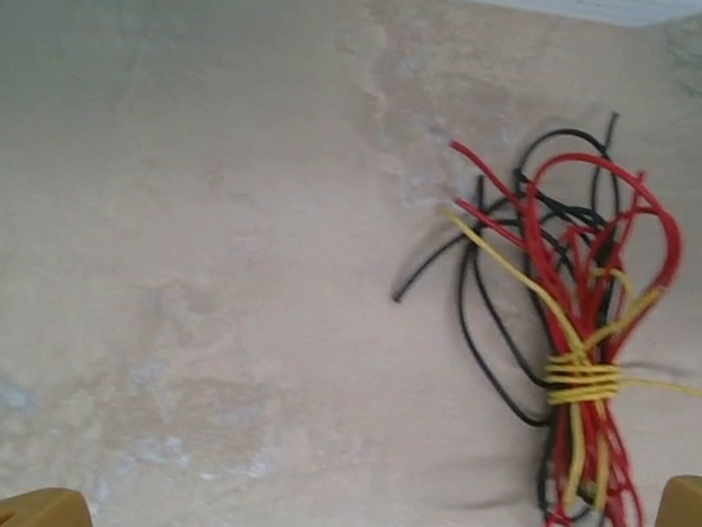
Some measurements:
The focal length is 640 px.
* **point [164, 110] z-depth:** 28.5 centimeters
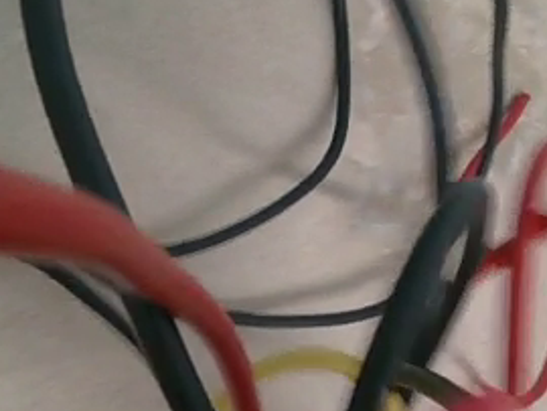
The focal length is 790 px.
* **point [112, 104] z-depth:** 16.3 centimeters
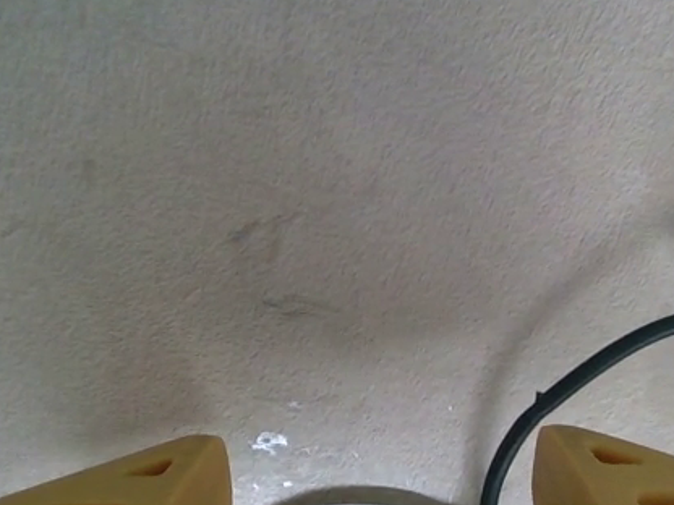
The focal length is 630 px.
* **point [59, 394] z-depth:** 10.3 centimeters
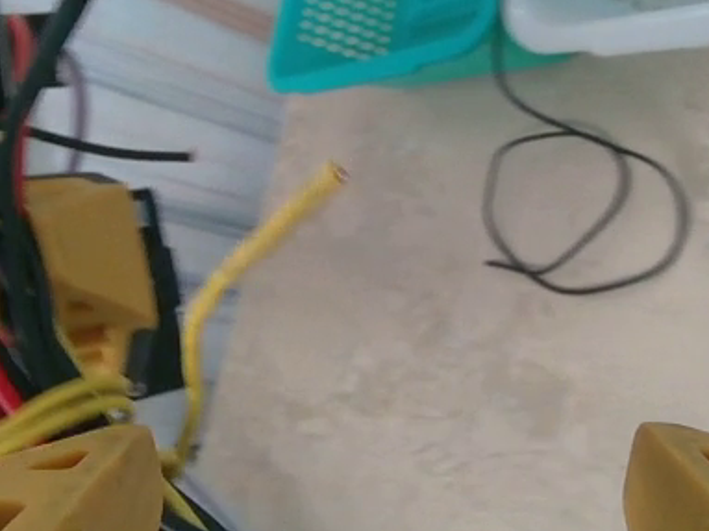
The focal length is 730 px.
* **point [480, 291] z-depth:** 48.6 centimeters
